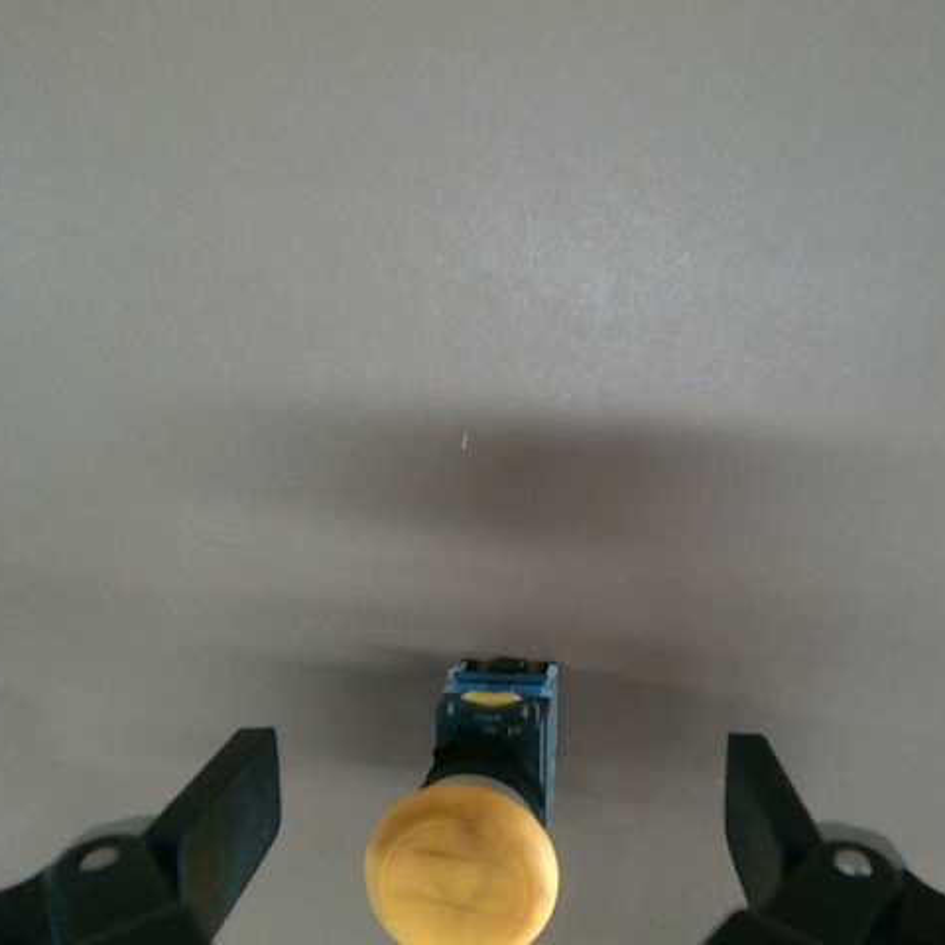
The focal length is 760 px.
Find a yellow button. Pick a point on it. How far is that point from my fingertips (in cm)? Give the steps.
Where the fingertips would meet: pixel (509, 753), depth: about 16.4 cm
Yellow button: pixel (461, 857), depth: about 14.6 cm
Ahead = object depth - fingertip depth = 14.6 - 16.4 = -1.8 cm
Right of the fingertips: about -0.8 cm
Down from the fingertips: about 1.4 cm
Distance = sqrt(ahead^2 + right^2 + down^2) = sqrt((-1.8)^2 + (-0.8)^2 + 1.4^2) = 2.4 cm
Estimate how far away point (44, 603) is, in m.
0.228
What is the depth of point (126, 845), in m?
0.106
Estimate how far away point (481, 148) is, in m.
0.205
